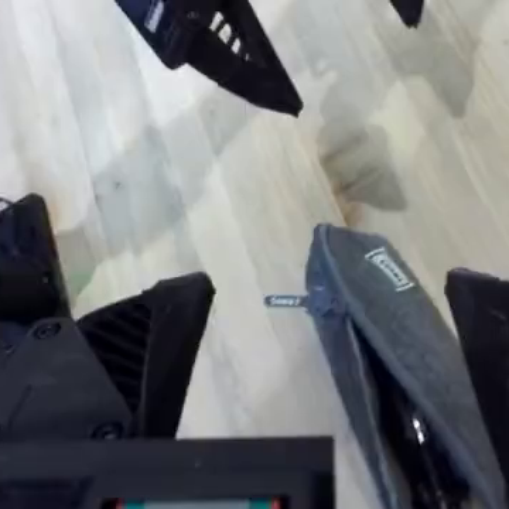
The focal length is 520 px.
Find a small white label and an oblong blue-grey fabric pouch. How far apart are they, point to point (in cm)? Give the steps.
Small white label: at (378, 256), depth ≈ 37.6 cm
Oblong blue-grey fabric pouch: at (378, 318), depth ≈ 32.0 cm
Difference across the image ≈ 3.8 cm
Depth difference = 37.6 − 32.0 = 5.6 cm
Straight-line distance = √(difference across the image² + depth difference²) = √(3.8² + 5.6²) = 6.8 cm
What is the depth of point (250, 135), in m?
0.48
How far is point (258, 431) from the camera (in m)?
0.42
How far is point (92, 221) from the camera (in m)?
0.52
